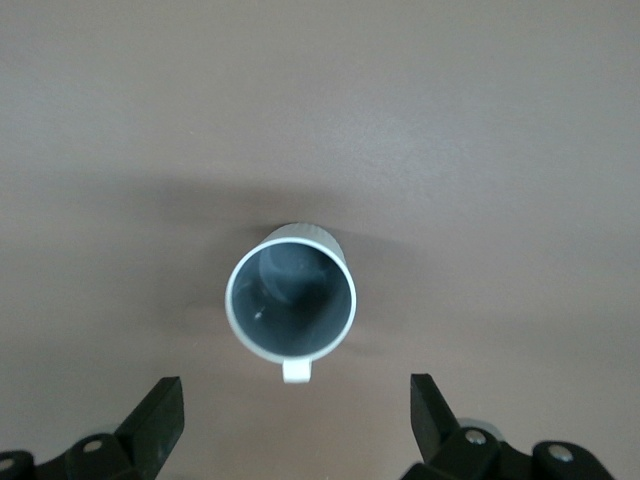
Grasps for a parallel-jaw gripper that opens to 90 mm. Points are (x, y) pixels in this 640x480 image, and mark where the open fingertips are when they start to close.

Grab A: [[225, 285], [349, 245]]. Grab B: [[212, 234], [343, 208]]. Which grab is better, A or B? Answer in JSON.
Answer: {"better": "A", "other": "slips"}

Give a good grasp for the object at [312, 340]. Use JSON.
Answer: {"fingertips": [[225, 287], [354, 257]]}

